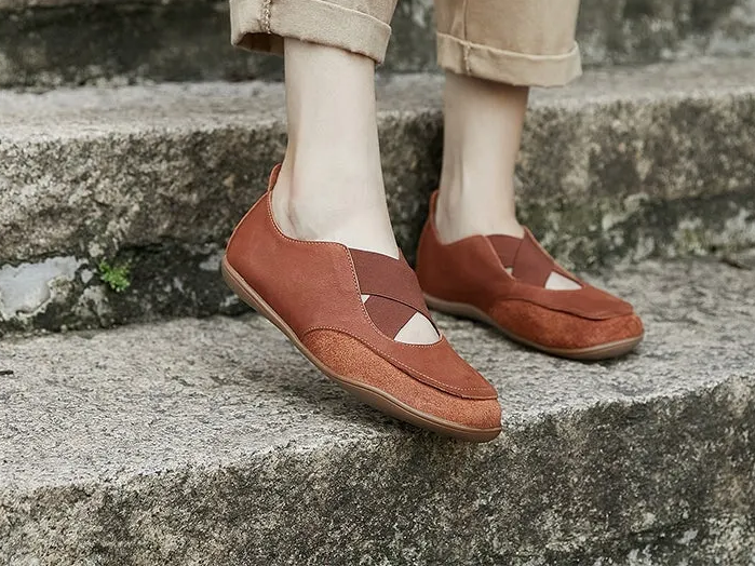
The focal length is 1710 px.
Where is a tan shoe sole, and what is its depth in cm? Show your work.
Location: (355, 386)
Edges: (221, 271), (483, 442)
Size in the image = sqrt((483 - 221)^2 + (442 - 271)^2) = 313 px
True size ≈ 21.4 cm
Distance = focal length * true size / size in the image = 1710 * 21.4 / 313 = 116.9 cm
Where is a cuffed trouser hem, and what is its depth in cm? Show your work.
Location: (304, 24)
Edges: (231, 15), (389, 35)
Size in the image = sqrt((389 - 231)^2 + (35 - 15)^2) = 159 px
True size ≈ 11.4 cm
Distance = focal length * true size / size in the image = 1710 * 11.4 / 159 = 122.6 cm
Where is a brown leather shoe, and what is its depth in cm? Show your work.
Location: (356, 325)
Edges: (236, 228), (497, 435)
Size in the image = sqrt((497 - 236)^2 + (435 - 228)^2) = 333 px
True size ≈ 23.4 cm
Distance = focal length * true size / size in the image = 1710 * 23.4 / 333 = 120.2 cm
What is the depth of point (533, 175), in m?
1.54
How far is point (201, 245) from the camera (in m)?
1.41
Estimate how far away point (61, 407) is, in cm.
120.8
